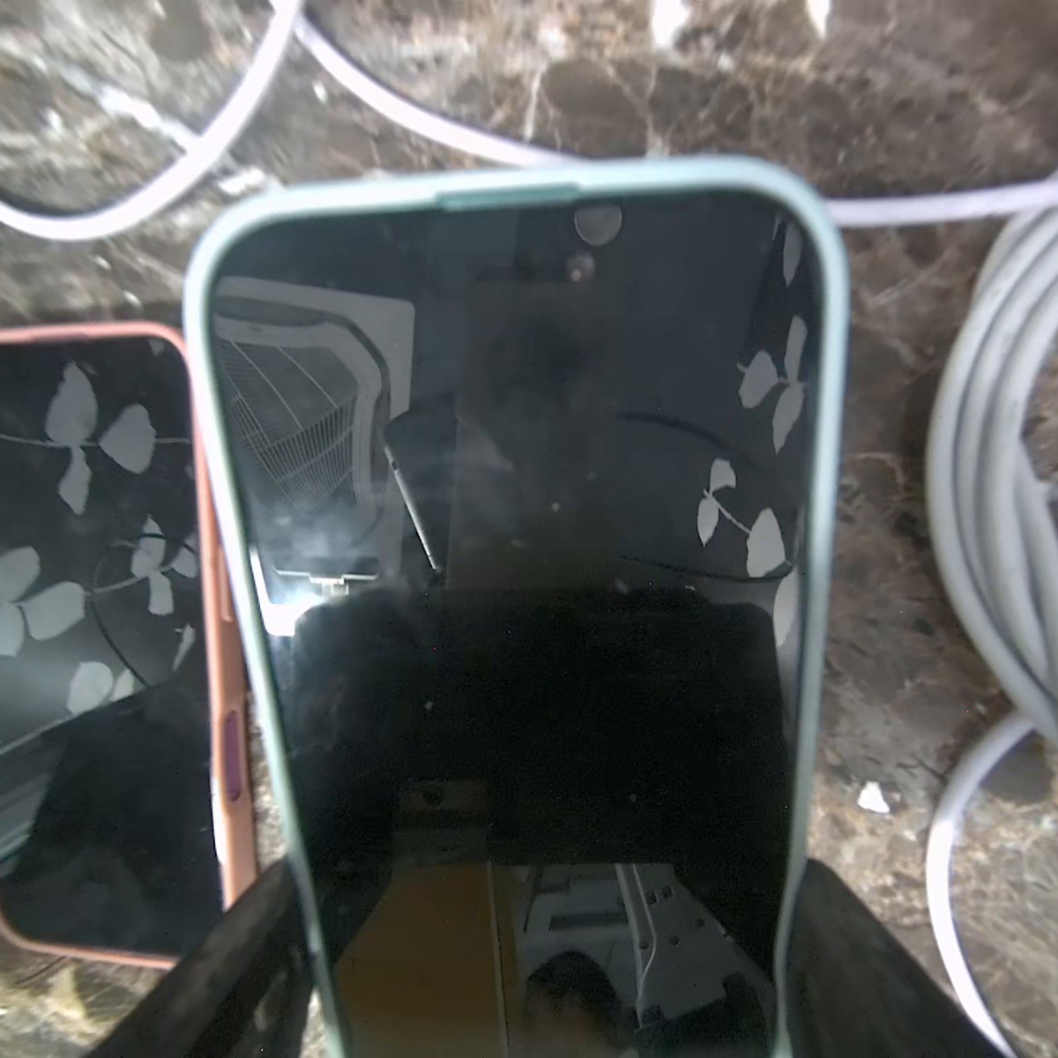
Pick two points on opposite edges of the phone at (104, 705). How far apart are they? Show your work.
Physical size ≈ 15.5 cm
Edges: (61, 326), (134, 963)
Size in pixels = √((134 − 61)² + (963 − 326)²) = 641 px
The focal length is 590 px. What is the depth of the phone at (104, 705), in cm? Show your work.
Depth = focal length × physical size / size in pixels = 590 × 15.5 / 641 = 14.3 cm
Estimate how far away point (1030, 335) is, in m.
0.107
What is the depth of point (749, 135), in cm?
12.7
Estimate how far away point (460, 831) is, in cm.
7.5
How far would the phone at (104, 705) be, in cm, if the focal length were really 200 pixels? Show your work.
Depth = focal length × physical size / size in pixels = 200 × 15.5 / 641 = 4.8 cm
